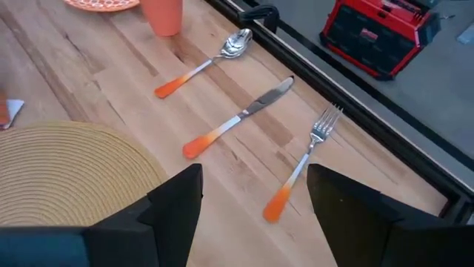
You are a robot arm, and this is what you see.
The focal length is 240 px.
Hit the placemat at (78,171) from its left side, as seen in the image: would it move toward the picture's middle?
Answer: yes
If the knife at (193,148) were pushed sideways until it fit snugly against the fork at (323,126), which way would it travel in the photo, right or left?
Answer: right
